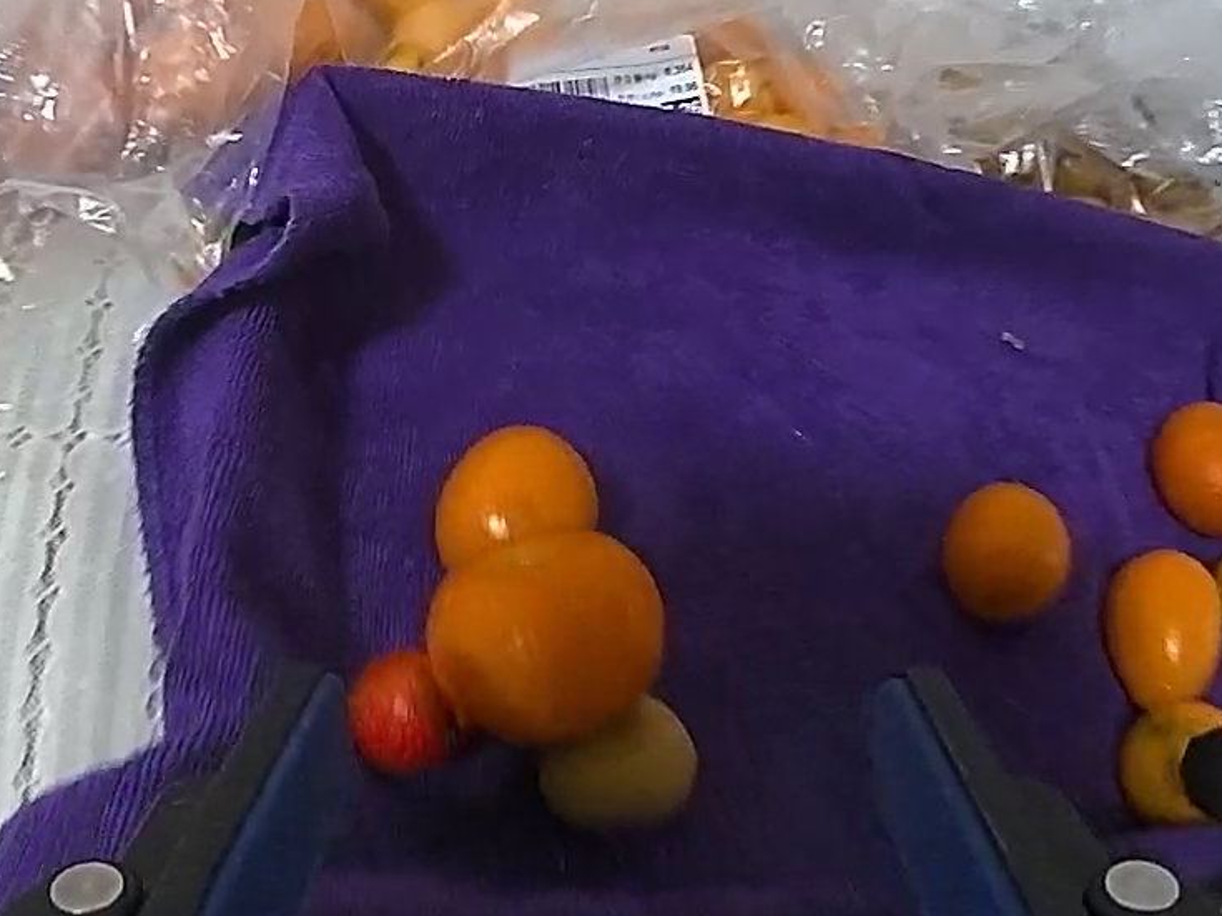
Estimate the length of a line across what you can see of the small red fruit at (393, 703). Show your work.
Actual size ~ 2.2 cm
Edge pixels: (375, 657), (420, 770)
Size in pixels = sqrt((420 - 375)**2 + (770 - 657)**2) = 122 px
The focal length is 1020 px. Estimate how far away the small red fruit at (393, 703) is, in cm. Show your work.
Depth = focal length * actual size / size in pixels = 1020 * 2.2 / 122 = 18.4 cm
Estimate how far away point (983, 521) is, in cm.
22.5
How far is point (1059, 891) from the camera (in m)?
0.073
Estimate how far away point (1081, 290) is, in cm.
31.2
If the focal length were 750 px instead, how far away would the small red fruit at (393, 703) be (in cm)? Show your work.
Depth = focal length * actual size / size in pixels = 750 * 2.2 / 122 = 13.5 cm
